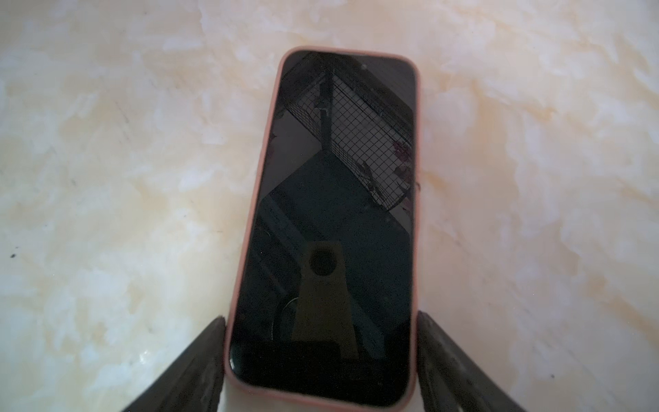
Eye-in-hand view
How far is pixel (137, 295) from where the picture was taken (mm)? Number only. 102
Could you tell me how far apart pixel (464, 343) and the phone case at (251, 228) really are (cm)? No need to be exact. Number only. 10
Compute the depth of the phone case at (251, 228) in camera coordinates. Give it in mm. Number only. 96
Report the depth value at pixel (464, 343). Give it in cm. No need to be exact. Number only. 10
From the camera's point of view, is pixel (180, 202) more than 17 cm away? nope
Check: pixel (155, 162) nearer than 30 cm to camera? yep
